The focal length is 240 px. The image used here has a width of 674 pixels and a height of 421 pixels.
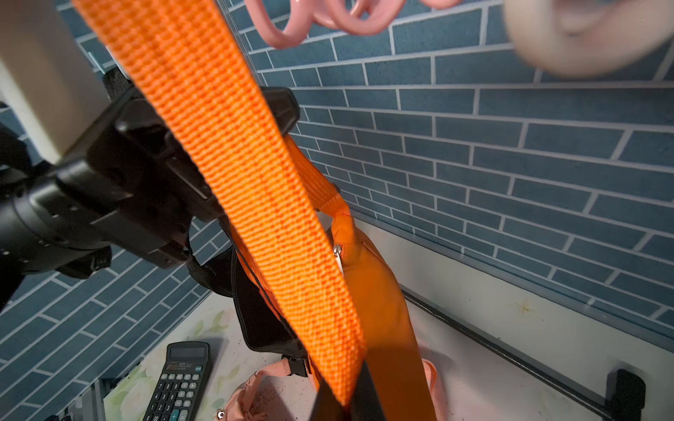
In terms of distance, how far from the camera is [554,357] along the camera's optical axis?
375 millimetres

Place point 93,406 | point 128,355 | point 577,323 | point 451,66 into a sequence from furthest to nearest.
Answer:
point 128,355 > point 93,406 > point 577,323 > point 451,66

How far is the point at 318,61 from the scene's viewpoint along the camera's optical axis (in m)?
0.466

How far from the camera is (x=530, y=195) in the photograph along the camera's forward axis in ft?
1.198

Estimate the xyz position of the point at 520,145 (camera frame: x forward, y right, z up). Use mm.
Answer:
(331, 252, 95)

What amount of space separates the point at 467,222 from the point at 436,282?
13.2 cm

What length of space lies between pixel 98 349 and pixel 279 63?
766 mm

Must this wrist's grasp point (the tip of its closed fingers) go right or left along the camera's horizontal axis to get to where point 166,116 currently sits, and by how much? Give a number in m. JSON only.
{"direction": "left", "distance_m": 0.039}

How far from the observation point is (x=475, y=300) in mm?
463

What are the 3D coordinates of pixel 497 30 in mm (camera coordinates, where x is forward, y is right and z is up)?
(271, 180, 201)

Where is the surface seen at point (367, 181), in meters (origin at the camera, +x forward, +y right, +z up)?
(0.610, 0.070, 0.088)

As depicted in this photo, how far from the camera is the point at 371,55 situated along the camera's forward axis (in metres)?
0.386

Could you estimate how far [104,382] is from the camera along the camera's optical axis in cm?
58.8

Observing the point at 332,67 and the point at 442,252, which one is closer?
the point at 332,67

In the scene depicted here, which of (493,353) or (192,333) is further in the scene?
(192,333)

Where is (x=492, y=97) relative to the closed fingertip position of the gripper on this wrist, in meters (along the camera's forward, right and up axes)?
(0.220, 0.202, 0.201)

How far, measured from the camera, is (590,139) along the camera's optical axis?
0.914 feet

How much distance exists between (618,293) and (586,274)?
4.5 cm

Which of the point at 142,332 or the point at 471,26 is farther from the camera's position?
the point at 142,332

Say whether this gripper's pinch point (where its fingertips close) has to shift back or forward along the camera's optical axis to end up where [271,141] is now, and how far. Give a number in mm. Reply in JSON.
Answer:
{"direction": "back", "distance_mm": 39}

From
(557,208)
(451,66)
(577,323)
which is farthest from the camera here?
(577,323)

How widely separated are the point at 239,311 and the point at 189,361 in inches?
9.31

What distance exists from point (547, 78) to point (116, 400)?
95.8cm

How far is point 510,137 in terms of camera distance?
1.088 ft

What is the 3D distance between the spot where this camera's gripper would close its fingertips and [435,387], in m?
0.364

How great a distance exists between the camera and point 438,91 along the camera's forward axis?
1.166ft

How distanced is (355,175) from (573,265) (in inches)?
18.01
